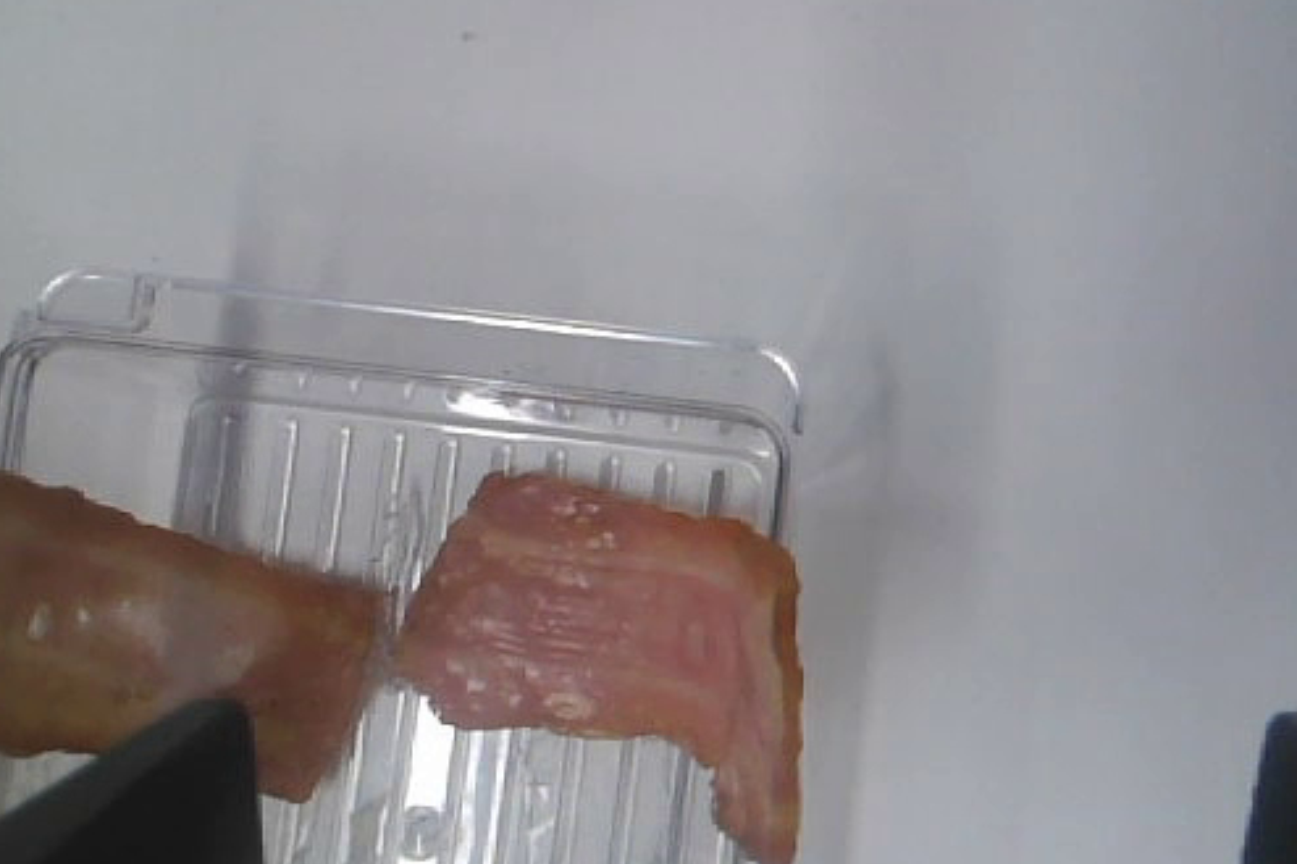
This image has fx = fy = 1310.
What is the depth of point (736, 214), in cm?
25.7
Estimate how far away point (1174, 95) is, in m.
0.252
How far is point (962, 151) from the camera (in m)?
0.255
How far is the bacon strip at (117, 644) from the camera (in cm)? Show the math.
True size ≈ 4.1 cm
Opposite edges: (81, 749), (157, 528)
Apparent size = sqrt((157 - 81)^2 + (749 - 528)^2) = 234 px
Distance from the camera = focal length * true size / apparent size = 1310 * 4.1 / 234 = 23.0 cm
